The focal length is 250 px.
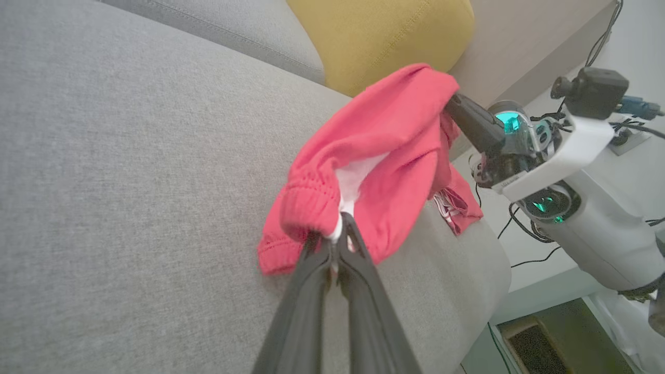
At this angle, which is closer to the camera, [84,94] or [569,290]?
[84,94]

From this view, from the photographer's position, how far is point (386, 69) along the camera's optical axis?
2.174ft

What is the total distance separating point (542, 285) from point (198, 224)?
1.011 m

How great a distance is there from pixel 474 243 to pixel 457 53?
56.8 cm

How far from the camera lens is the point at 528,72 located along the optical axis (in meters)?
0.672

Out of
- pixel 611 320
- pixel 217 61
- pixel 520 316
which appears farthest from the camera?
pixel 520 316

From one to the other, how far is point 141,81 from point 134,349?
201 millimetres

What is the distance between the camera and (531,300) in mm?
708

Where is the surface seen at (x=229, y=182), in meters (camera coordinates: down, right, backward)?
(-0.013, -0.081, -0.200)

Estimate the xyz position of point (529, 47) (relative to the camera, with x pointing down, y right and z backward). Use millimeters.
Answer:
(-410, 535, -661)

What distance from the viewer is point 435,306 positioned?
29.8cm

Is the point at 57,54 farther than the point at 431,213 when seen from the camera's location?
No

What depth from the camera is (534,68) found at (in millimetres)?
669

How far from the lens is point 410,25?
58.9 cm

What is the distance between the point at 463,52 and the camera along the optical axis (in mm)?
735

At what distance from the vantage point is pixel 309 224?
0.086 m

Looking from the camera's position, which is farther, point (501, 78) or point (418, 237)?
point (501, 78)

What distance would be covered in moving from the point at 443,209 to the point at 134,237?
433mm

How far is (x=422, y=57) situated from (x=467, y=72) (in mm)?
208

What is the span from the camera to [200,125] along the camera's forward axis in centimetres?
21.5

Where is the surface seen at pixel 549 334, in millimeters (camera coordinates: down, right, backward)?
(385, 615, -687)

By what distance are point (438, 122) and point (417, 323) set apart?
20.1cm

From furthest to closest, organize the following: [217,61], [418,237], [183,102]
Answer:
[418,237] → [217,61] → [183,102]
